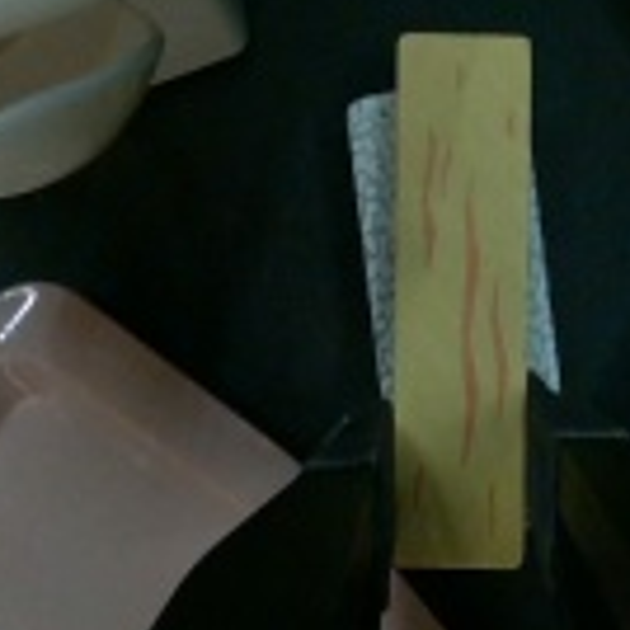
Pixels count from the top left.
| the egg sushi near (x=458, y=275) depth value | 0.131 m |
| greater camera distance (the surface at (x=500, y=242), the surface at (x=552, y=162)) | the surface at (x=552, y=162) |
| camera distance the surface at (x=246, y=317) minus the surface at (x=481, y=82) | 0.036 m |
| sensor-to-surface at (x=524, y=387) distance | 0.130 m |
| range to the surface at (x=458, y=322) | 0.131 m |
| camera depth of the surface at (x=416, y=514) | 0.133 m |
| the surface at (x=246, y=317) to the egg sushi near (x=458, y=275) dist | 0.053 m |
